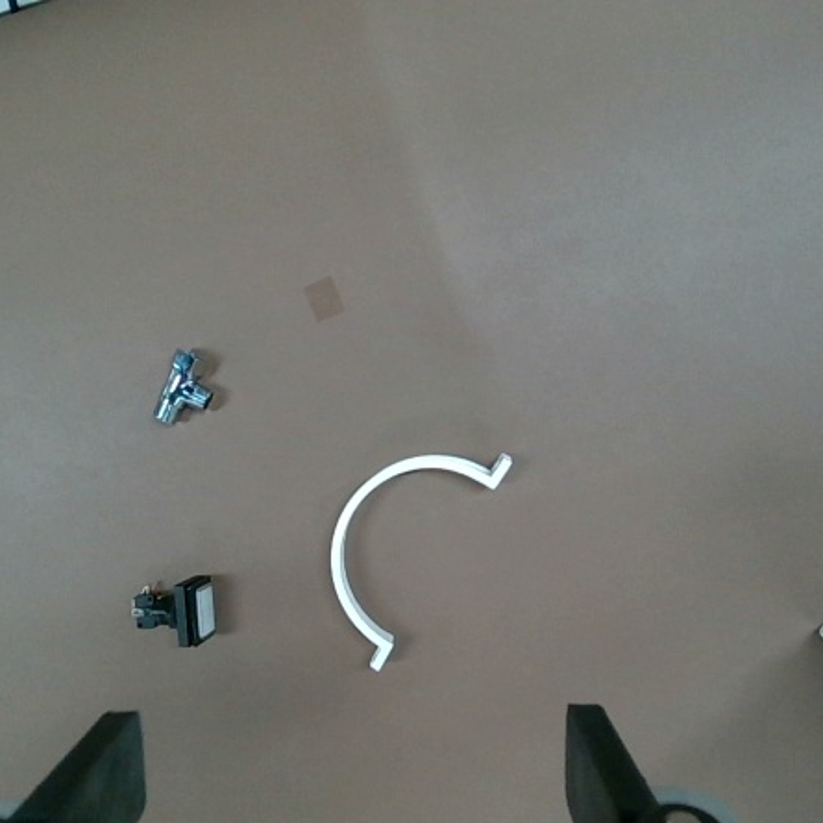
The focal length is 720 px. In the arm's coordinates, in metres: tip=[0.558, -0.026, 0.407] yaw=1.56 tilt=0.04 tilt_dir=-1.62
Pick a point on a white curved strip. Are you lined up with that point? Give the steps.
White curved strip: pixel (420, 463)
Where the gripper would land: (411, 484)
Error right in the image ≈ 0.008 m
Error up in the image ≈ 0.018 m
Image right, in the arm's axes = (cos(yaw), sin(yaw)) = (cos(1.56), sin(1.56)) = (0.011, 1.000)
Image up, in the arm's axes = (-sin(yaw), cos(yaw)) = (-1.000, 0.011)
Move = error right × image right + error up × image up = 0.008 × (0.011, 1.000) + 0.018 × (-1.000, 0.011) = (-0.018, 0.008) m
New position = tip + move = (0.558, -0.026) + (-0.018, 0.008) = (0.540, -0.018) m
Distance to move = √((-0.018)² + 0.008²) = 0.01970 m
Lined up (within 0.02 m)? 0.01970 < 0.02, so yes
